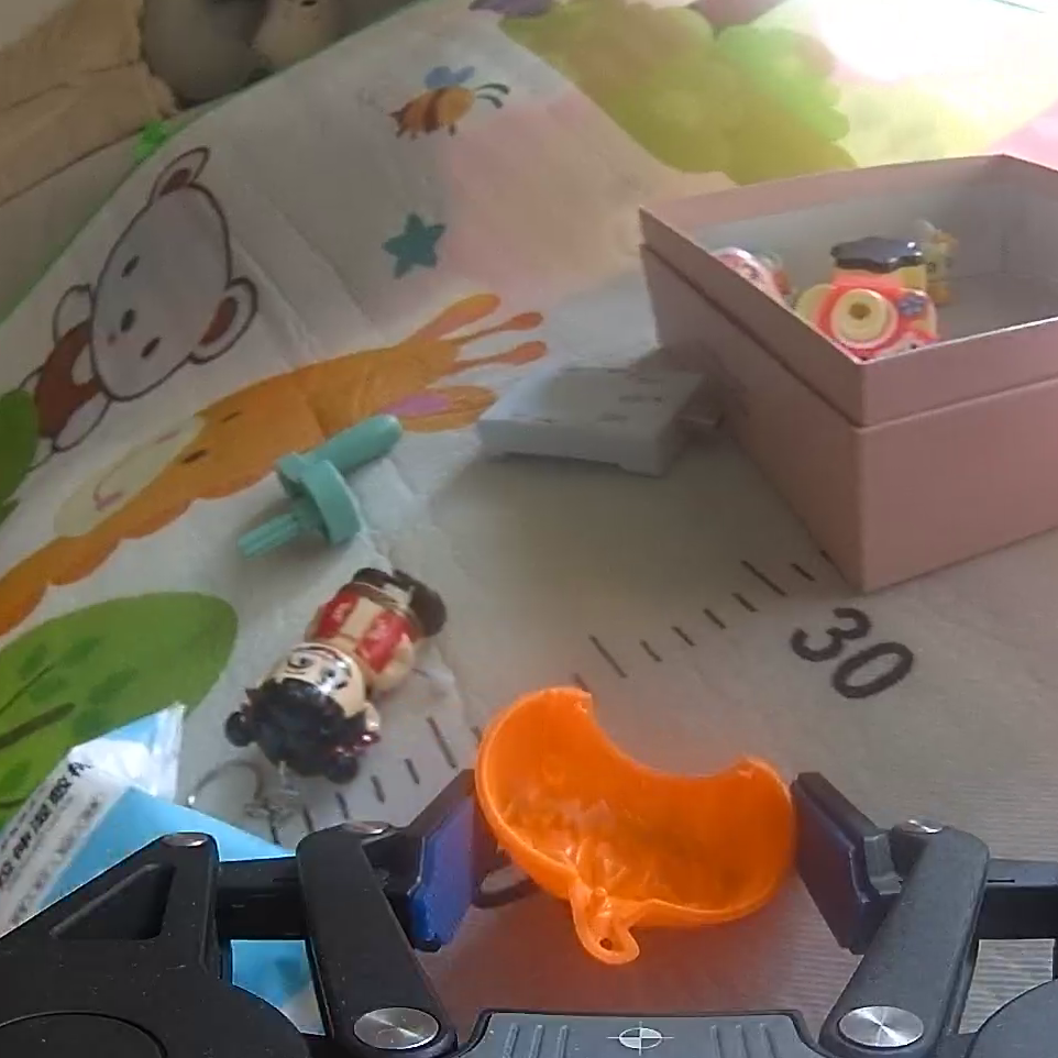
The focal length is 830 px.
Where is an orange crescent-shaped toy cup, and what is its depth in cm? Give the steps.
Position in the image: (635, 833)
Edge pixels: (474, 780), (773, 897)
Size in pixels = √((773 - 474)² + (897 - 780)²) = 321 px
Physical size ≈ 5.3 cm
Distance = focal length · physical size / size in pixels = 830 · 5.3 / 321 = 13.7 cm
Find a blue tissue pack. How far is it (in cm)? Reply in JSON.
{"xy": [75, 833], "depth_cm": 13.7}
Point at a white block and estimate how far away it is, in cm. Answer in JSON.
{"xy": [602, 409], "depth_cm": 29.7}
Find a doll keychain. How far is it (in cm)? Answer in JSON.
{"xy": [342, 672], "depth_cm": 19.8}
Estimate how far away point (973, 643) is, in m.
0.202
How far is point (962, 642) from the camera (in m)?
0.203
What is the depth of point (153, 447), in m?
0.443
